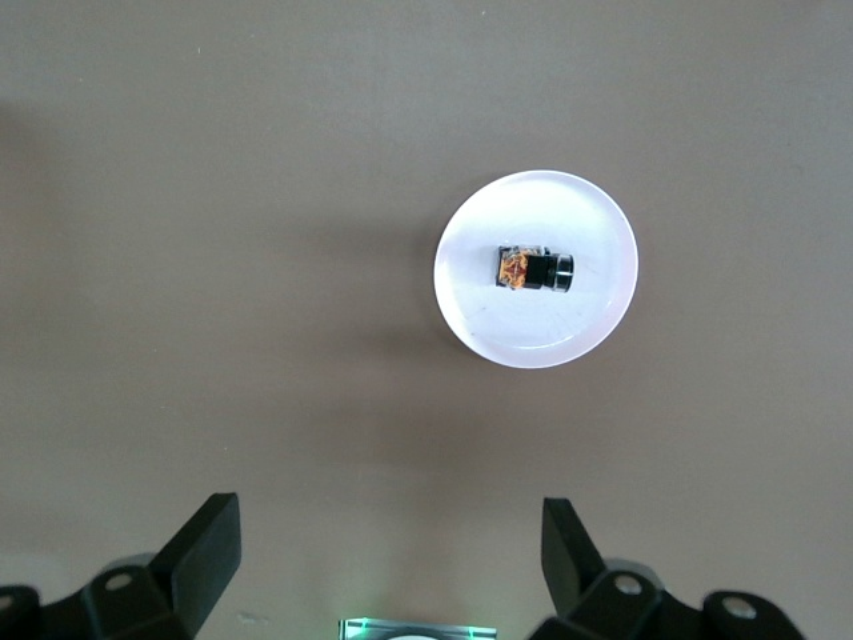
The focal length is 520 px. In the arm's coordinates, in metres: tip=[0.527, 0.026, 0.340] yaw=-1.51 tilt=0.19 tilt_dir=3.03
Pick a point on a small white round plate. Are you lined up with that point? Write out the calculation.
Small white round plate: at (525, 327)
Going straight down, the gripper lands at: (425, 277)
Error right in the picture: about 0.097 m
Error up in the picture: about -0.050 m
Picture right, in the arm's axes = (cos(yaw), sin(yaw)) = (cos(-1.51), sin(-1.51)) = (0.061, -0.998)
Picture up, in the arm's axes = (-sin(yaw), cos(yaw)) = (0.998, 0.061)
Move = error right * picture right + error up * picture up = 0.097 * (0.061, -0.998) + (-0.050) * (0.998, 0.061) = (-0.044, -0.100) m
Goal = tip + move = (0.527, 0.026) + (-0.044, -0.100) = (0.483, -0.074) m
Distance to move = sqrt((-0.044)^2 + (-0.100)^2) = 0.109 m
Lined up (within 0.02 m)? 0.109 >= 0.02, so no
